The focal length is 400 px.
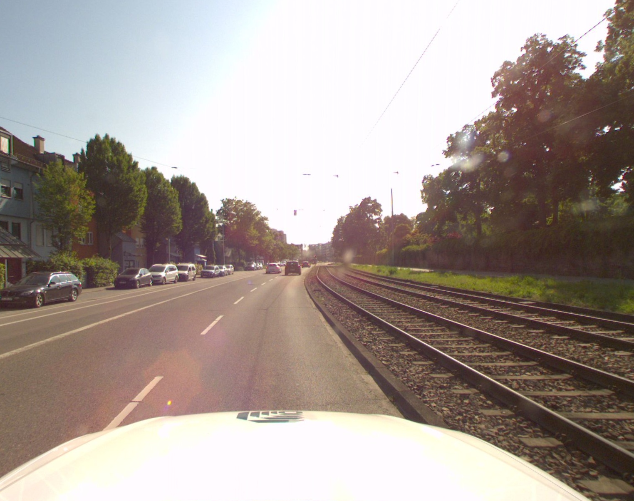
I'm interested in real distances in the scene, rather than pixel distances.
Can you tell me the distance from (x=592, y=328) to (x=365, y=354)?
574cm

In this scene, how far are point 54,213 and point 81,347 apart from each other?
23346 millimetres

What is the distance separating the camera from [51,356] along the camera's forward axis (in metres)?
6.13

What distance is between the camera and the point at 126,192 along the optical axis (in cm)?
3228

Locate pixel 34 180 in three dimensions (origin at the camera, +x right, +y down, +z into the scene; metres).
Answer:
(-19.43, -4.76, 25.35)

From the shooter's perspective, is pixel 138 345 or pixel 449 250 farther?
pixel 449 250

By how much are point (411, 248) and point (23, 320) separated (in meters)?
48.6

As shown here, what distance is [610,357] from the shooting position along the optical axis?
21.0 ft

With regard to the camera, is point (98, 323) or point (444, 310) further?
point (444, 310)

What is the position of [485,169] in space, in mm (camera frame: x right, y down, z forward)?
(12616, -6109, 33254)

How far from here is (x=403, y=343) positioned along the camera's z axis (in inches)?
294

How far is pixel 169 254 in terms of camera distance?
48.8 m

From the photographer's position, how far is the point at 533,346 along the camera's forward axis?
21.5 feet

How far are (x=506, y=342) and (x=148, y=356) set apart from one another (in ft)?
19.8

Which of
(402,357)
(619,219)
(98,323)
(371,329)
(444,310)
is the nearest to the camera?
(402,357)

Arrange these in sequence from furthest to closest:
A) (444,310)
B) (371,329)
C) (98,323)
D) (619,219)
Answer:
(619,219) > (444,310) > (98,323) > (371,329)

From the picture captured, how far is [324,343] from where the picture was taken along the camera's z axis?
7.48 metres

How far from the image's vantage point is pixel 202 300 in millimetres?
15717

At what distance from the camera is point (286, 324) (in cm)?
952

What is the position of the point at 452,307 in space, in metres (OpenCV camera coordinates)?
(3.97, 1.71, 12.89)

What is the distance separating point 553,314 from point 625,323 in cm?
219

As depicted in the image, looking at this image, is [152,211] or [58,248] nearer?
[58,248]

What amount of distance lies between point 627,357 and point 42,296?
19.3m
